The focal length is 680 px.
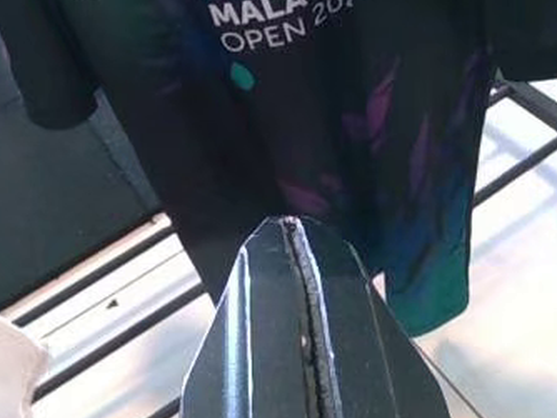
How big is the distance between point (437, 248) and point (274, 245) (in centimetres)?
56.7

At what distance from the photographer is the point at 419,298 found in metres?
0.697

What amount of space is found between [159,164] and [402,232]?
224 millimetres

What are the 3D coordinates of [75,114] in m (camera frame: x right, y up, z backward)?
(-0.161, 0.075, -0.517)

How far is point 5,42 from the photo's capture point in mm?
468

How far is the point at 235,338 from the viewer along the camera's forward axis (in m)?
0.079

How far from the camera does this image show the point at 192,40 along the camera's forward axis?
47.6 cm

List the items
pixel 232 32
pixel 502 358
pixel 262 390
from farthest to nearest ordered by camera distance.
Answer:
pixel 502 358
pixel 232 32
pixel 262 390

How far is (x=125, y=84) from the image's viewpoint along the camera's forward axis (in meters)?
0.493

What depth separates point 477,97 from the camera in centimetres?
51.6

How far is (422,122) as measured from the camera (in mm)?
508

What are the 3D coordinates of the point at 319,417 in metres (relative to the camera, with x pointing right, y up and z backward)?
(0.004, -0.021, -0.072)

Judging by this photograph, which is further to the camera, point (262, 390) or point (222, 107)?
point (222, 107)

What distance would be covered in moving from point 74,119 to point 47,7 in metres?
0.098

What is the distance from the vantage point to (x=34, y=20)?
452 millimetres

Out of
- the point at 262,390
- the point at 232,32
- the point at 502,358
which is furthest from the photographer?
the point at 502,358

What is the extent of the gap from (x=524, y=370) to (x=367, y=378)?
807 mm

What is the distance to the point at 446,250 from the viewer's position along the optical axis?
649 mm

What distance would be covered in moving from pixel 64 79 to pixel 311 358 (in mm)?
461

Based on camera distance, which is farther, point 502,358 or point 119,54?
point 502,358

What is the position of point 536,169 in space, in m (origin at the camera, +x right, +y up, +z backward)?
(0.353, 0.057, -0.951)

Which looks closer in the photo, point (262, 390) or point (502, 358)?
point (262, 390)
